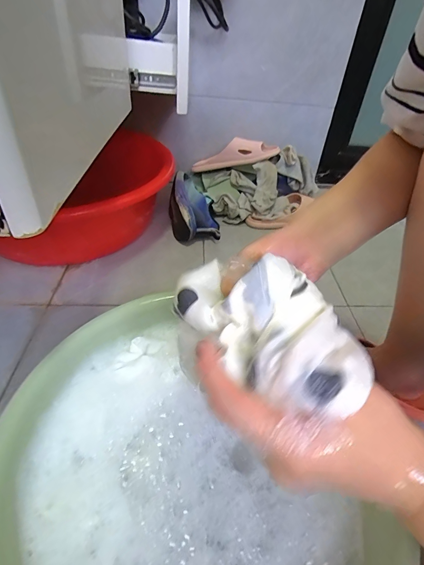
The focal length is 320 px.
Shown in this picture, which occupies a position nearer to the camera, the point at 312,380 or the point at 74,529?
the point at 312,380

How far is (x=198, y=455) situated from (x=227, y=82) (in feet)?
2.911

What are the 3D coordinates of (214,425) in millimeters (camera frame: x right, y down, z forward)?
(3, 163, 374)

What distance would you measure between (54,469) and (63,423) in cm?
4.3

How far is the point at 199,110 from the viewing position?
0.875m

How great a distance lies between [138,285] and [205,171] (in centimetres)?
45.3

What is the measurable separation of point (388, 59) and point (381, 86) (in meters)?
0.074

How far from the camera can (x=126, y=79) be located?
2.017ft

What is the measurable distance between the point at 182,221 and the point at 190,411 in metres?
0.510

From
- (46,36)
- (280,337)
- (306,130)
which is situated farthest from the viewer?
(306,130)

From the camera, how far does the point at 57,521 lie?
30.3cm

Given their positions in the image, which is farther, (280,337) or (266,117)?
(266,117)

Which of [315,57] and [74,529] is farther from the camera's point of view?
[315,57]

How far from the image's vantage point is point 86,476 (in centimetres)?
32.5

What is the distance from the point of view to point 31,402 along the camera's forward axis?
342 millimetres

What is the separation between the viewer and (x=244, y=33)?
769 millimetres

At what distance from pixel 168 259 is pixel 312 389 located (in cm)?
58.7

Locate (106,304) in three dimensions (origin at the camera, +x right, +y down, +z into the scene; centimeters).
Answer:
(-20.6, 4.2, 63.4)

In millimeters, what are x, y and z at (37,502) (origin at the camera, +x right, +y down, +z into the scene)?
(-160, 202, 312)

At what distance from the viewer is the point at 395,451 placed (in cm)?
16.6

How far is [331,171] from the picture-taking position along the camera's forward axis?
112.7 centimetres

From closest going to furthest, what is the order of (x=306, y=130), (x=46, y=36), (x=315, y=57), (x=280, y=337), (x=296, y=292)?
(x=280, y=337) → (x=296, y=292) → (x=46, y=36) → (x=315, y=57) → (x=306, y=130)

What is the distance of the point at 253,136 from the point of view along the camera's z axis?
95.7 centimetres
